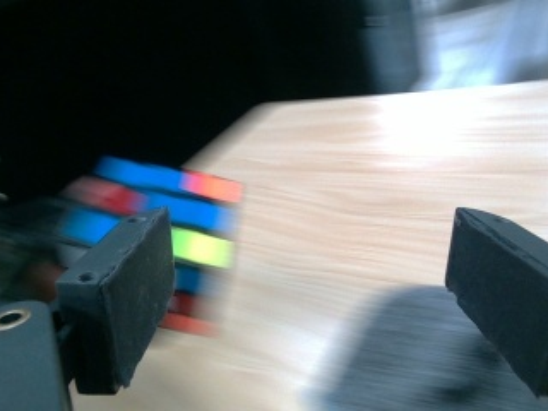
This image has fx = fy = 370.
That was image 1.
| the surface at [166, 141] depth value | 109.4 cm |
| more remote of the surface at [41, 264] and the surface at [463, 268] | the surface at [41, 264] |
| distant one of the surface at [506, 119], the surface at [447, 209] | the surface at [506, 119] |
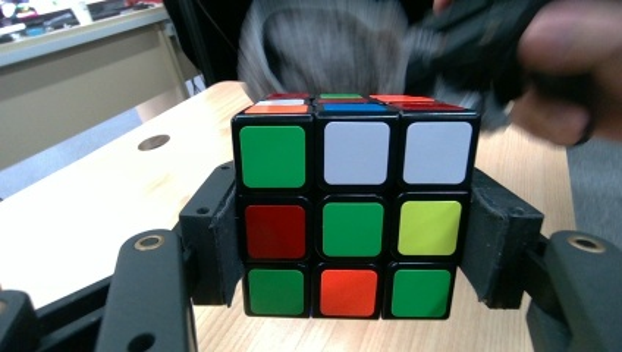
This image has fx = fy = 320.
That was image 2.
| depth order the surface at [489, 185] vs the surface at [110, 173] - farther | the surface at [110, 173] |
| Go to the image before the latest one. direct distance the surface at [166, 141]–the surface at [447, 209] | 91.3 cm |
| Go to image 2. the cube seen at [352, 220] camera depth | 8.5 cm |
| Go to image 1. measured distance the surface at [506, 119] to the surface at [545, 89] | 7.1 cm |
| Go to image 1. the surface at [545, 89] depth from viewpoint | 42.9 cm |
